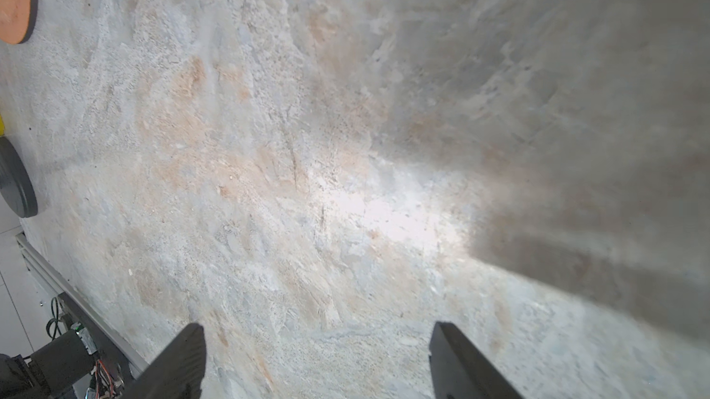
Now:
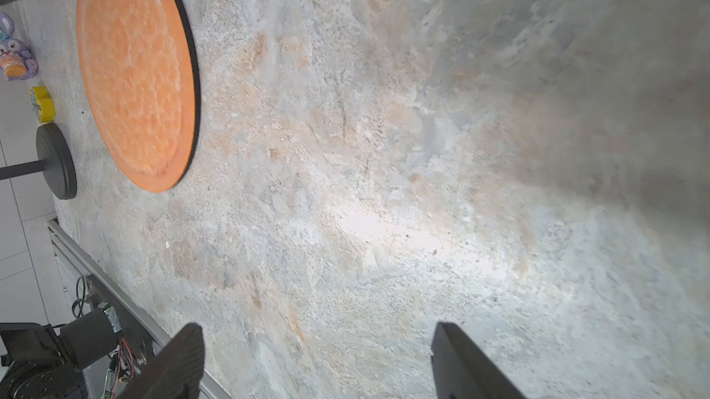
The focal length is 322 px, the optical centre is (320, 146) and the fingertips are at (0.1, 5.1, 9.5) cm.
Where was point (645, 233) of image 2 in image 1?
[641, 327]
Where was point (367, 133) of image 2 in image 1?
[320, 180]
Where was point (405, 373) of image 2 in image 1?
out of view
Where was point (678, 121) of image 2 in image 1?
[686, 204]
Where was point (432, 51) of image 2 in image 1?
[387, 93]
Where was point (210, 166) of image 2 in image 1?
[161, 198]
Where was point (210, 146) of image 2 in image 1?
[159, 176]
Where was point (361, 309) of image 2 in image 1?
[328, 362]
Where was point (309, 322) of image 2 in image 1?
[277, 367]
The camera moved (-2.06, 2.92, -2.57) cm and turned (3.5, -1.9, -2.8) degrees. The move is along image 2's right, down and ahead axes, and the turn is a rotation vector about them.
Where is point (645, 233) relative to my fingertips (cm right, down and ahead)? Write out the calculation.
Match in image 1: (641, 327)
Lens distortion: small
Without the rotation = (641, 327) rotated by (-3.5, 1.9, 2.8) degrees = (666, 378)
Shift in y = 378 - 233 = 145 px
Pixels from centre = 378 - 146 = 232 px
Depth = (focal length · move down - pixels from centre · move ahead) / shift = (322 · 2.92 - 232 · (-2.57)) / 145 = (940.24 - (-596.24)) / 145 = 1536.48 / 145 = 10.6 cm
Right of the camera ≈ 10.8 cm
Down from the camera ≈ 2.7 cm
Offset = (right, down, depth) - fingertips = (10.8, 2.7, 10.6) - (0.1, 5.1, 9.5) = (10.7, -2.4, 1.1) cm
Between the fingers? no
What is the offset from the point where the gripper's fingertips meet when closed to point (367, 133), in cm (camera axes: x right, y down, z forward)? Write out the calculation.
Match in image 1: (320, 180)
Lens distortion: small
Without the rotation = (320, 180) rotated by (-3.5, 1.9, 2.8) degrees = (329, 200)
Shift in y = 200 - 133 = 67 px
Pixels from centre = 200 - 146 = 54 px
Depth = (focal length · move down - pixels from centre · move ahead) / shift = (322 · 2.92 - 54 · (-2.57)) / 67 = (940.24 - (-138.78)) / 67 = 1079.02 / 67 = 16.1 cm
Right of the camera = (x - centre x) · depth / focal length = (367 - 320) · 16.1 / 322 = 2.4 cm
Down from the camera = (y - centre y) · depth / focal length = (133 - 146) · 16.1 / 322 = -0.7 cm
Offset = (right, down, depth) - fingertips = (2.4, -0.7, 16.1) - (0.1, 5.1, 9.5) = (2.3, -5.8, 6.6) cm
Between the fingers? no
